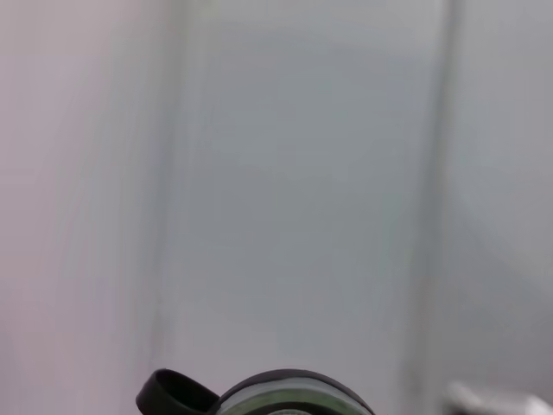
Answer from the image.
### I'd like the distance from the camera to pixel column 42, row 278.
1. 1.492 meters
2. 2.495 meters
3. 0.534 meters
4. 0.892 meters
3.

### Distance of pixel column 26, row 126 relative to pixel column 68, row 119?
1. 0.021 meters
2. 0.040 meters
2.

### How far away from the viewer does pixel column 68, row 119 sit?
1. 0.524 meters
2. 0.868 meters
1.

### What's the spatial distance between pixel column 42, row 278 and pixel column 162, row 273?
1. 0.065 meters
2. 0.117 meters
2.

### How much distance separates the camera from pixel column 162, row 273?
1. 1.024 meters
2. 0.554 meters
2.

